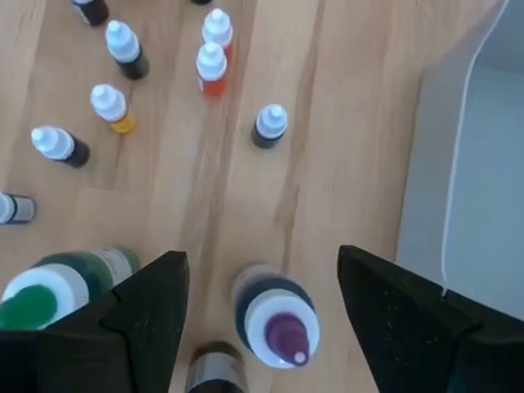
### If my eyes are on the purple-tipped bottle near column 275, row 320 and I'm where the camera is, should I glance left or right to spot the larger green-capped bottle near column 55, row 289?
left

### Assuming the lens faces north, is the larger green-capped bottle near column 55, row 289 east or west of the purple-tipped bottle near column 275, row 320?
west

